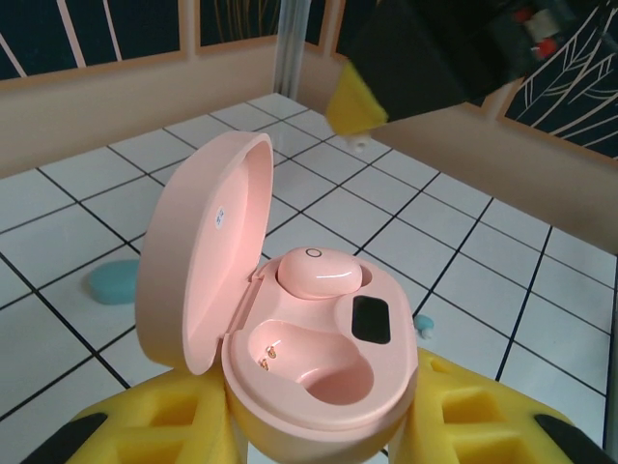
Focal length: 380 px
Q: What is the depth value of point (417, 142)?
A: 757 millimetres
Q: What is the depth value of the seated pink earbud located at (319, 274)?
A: 90 millimetres
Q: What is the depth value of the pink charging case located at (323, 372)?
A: 77 millimetres
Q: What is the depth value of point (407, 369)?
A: 72 millimetres
